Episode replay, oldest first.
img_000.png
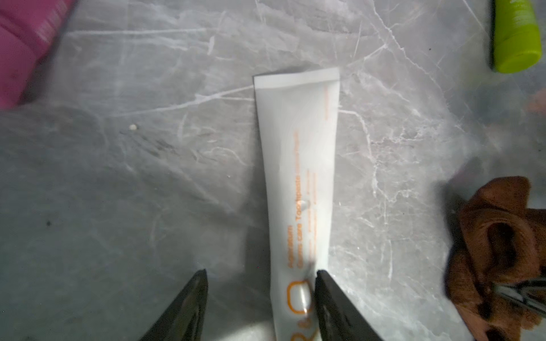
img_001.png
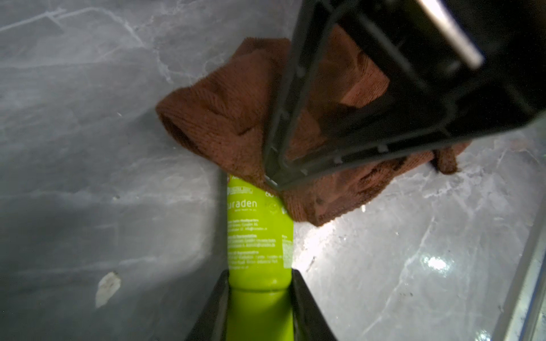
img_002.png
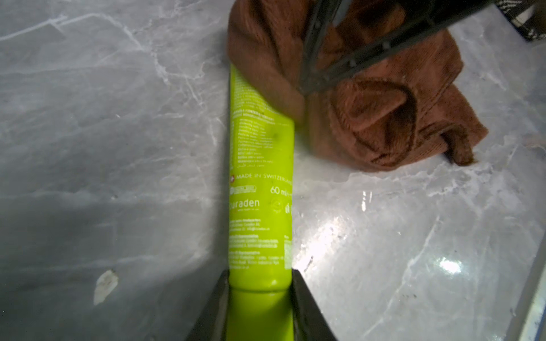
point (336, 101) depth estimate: 10.1 cm
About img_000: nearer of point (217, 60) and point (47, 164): point (47, 164)
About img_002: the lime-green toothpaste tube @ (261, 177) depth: 9.3 cm
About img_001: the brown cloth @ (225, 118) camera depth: 8.8 cm
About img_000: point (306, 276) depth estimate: 10.1 cm
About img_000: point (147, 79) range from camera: 9.9 cm
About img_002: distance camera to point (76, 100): 10.1 cm
